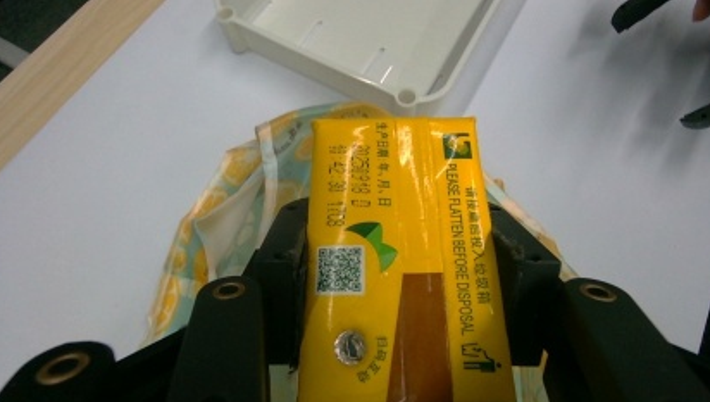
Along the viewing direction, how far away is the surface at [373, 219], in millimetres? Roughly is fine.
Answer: Approx. 86 millimetres
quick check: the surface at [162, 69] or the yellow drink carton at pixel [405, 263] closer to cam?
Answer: The yellow drink carton at pixel [405, 263]
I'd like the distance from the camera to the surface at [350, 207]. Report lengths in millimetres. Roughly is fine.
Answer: Approx. 88 millimetres
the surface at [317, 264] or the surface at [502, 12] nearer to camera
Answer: The surface at [317, 264]
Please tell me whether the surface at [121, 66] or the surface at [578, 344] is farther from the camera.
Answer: The surface at [121, 66]
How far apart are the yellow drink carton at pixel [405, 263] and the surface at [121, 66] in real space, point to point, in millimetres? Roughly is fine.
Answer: Approx. 353 millimetres
